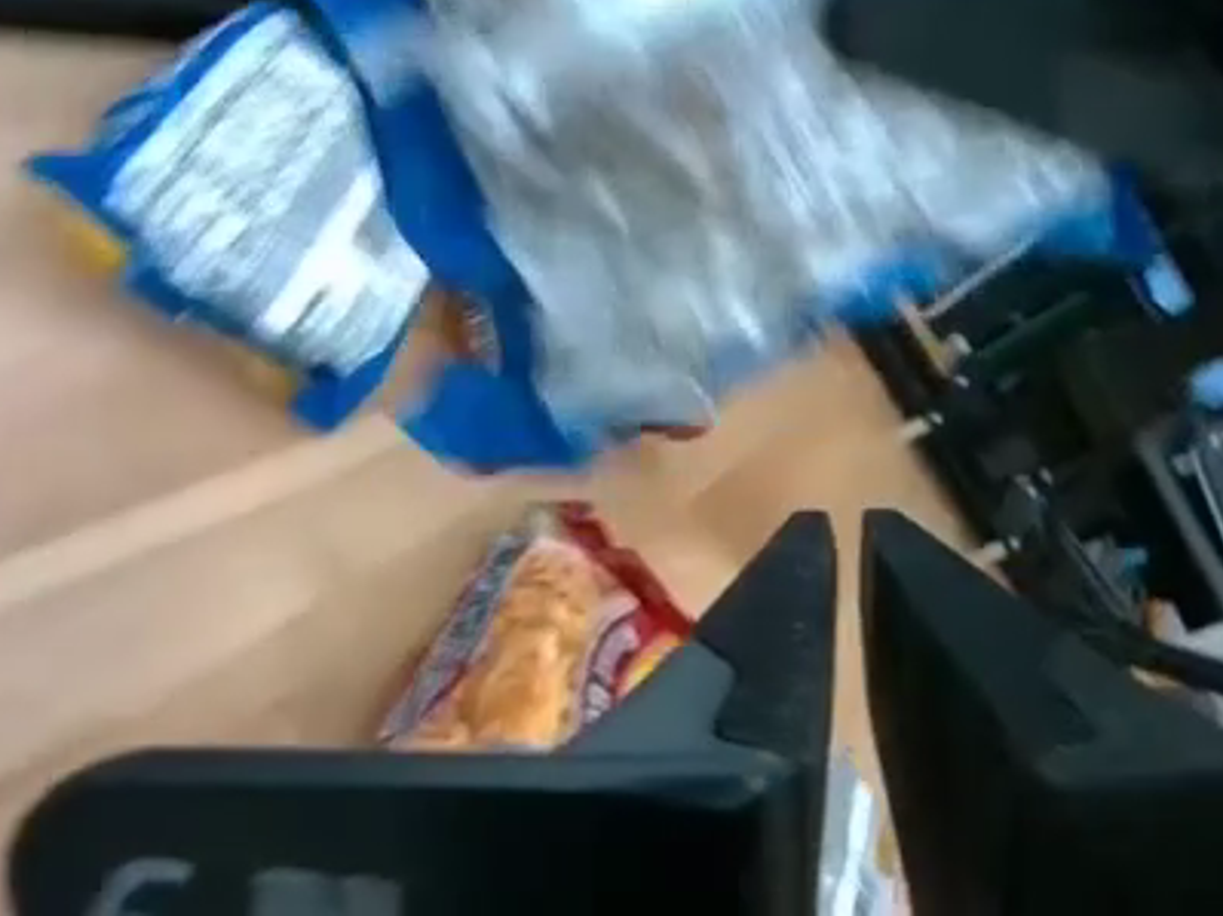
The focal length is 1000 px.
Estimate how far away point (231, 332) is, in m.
0.291
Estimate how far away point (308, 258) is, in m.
0.303
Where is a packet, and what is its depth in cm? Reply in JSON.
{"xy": [219, 194], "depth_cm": 28.9}
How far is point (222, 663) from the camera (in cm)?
25.1
